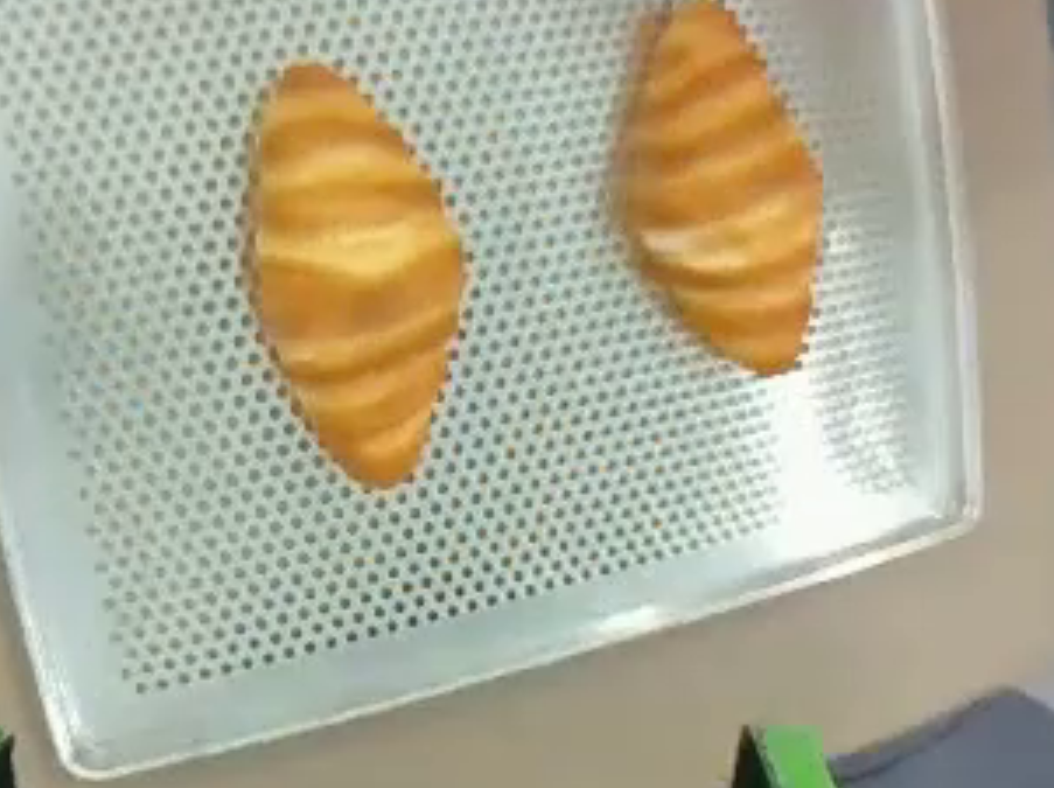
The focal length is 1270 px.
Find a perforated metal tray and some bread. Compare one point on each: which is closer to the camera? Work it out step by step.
Perforated metal tray: pixel (222, 597), depth: about 45.9 cm
Bread: pixel (355, 239), depth: about 40.4 cm
Comparison: 40.4 < 45.9
Answer: bread
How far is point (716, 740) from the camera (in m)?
0.53
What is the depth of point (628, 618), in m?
0.50
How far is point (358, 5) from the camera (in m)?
0.44
